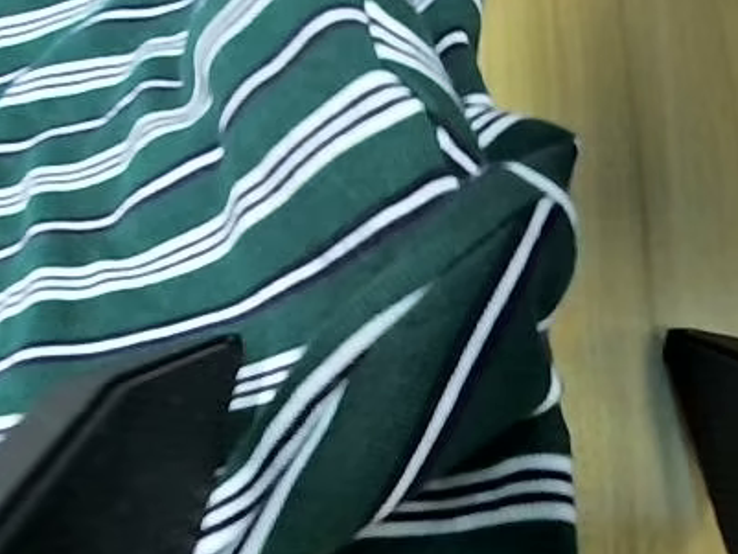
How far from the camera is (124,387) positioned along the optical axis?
0.230ft

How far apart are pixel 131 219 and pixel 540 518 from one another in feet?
0.376

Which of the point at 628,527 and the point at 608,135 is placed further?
the point at 608,135

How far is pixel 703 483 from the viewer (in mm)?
90

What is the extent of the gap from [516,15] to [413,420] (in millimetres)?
110

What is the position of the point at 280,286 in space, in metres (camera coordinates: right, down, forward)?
(-0.017, 0.002, 0.111)

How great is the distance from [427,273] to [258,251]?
0.045m

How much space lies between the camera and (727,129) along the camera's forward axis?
0.116 meters

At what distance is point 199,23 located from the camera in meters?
0.151

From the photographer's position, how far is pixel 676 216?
11.1 centimetres

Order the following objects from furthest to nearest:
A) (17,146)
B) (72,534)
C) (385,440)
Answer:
1. (17,146)
2. (385,440)
3. (72,534)

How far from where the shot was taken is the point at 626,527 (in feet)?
0.292

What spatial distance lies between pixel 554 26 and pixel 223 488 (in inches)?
5.05

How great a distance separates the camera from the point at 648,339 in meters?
0.102

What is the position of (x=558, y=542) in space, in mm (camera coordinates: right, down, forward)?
(31, 43, 86)

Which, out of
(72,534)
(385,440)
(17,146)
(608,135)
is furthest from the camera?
(17,146)

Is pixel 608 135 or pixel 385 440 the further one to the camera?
pixel 608 135

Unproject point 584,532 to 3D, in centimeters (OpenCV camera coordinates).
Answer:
(3.7, 4.4, 9.0)

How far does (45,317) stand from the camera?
5.28 inches

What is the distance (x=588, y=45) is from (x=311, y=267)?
8.7 cm

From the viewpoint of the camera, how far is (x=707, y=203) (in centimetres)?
11.0

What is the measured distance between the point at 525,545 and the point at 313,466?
0.122ft

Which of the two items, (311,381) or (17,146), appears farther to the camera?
(17,146)
